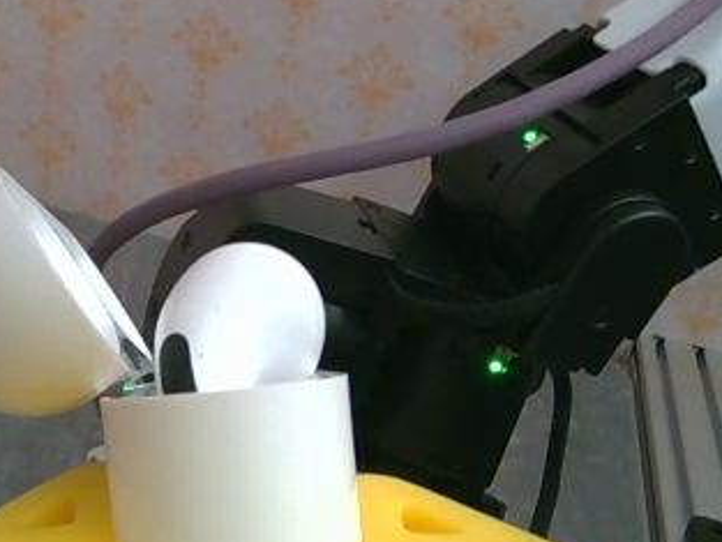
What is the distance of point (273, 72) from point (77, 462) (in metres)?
0.355

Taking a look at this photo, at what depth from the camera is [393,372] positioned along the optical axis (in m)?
0.293

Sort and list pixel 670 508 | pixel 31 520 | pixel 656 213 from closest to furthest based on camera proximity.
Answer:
pixel 31 520
pixel 656 213
pixel 670 508

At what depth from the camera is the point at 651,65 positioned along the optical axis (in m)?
0.269

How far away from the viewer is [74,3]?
728 millimetres

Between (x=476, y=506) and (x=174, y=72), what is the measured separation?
1.740ft

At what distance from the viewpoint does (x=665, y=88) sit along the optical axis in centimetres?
25.6

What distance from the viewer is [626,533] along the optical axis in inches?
21.75

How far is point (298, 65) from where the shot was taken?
715 millimetres

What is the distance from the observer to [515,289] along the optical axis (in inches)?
10.75

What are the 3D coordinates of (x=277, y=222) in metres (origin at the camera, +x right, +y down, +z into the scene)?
(-0.023, -0.013, 0.249)

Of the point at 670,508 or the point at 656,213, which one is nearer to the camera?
the point at 656,213

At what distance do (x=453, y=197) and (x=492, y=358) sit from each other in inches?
2.03

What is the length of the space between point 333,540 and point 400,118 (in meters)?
0.664

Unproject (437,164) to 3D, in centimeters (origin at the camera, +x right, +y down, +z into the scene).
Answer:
(2.5, -3.5, 30.5)

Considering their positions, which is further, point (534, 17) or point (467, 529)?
point (534, 17)

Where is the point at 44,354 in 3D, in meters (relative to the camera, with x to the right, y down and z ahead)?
(-0.031, 0.008, 0.087)

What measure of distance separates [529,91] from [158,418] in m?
0.237

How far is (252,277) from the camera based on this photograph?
3.44 inches

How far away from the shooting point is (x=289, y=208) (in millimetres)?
262

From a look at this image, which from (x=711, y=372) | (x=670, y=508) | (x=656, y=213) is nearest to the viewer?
(x=656, y=213)

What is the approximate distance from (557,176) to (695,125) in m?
0.039

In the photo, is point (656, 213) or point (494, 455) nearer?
point (656, 213)
